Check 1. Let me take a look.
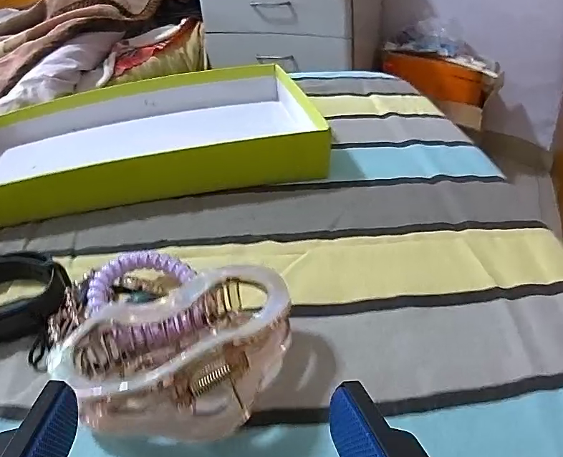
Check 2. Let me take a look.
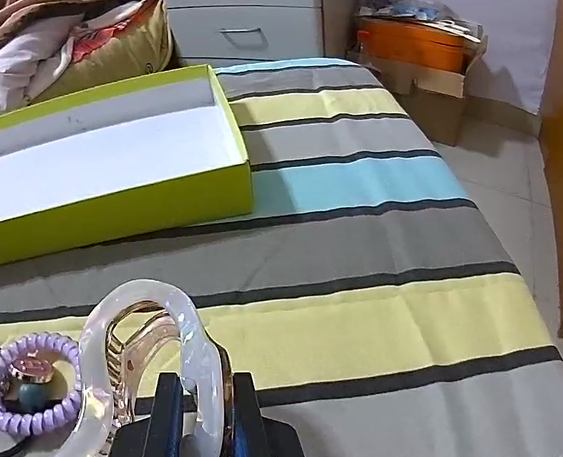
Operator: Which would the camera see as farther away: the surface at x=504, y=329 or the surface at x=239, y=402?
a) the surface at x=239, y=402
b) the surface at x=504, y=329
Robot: b
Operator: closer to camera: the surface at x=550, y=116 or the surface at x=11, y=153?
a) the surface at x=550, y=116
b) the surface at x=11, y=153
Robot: b
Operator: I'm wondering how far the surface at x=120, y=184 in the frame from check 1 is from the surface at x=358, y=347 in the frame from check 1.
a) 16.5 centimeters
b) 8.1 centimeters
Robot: a
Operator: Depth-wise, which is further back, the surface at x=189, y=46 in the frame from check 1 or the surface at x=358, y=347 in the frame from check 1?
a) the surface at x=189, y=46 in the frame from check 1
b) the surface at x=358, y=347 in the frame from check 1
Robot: a
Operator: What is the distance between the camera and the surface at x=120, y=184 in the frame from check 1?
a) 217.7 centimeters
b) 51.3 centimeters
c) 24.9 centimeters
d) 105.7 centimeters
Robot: c
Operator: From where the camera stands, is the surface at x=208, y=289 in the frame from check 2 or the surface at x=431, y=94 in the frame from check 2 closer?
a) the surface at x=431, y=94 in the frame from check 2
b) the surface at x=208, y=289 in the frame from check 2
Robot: b
